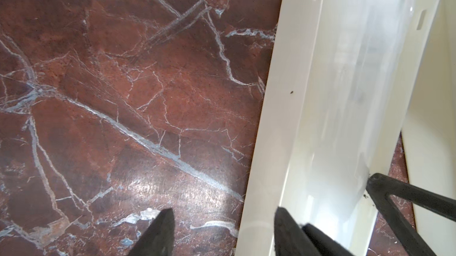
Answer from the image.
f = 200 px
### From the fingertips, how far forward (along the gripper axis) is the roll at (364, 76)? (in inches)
2.6 in.

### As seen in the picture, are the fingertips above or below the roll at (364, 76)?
Below.

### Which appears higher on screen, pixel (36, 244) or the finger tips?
The finger tips.

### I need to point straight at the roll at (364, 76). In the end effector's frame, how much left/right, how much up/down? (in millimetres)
95 mm right, 44 mm up.

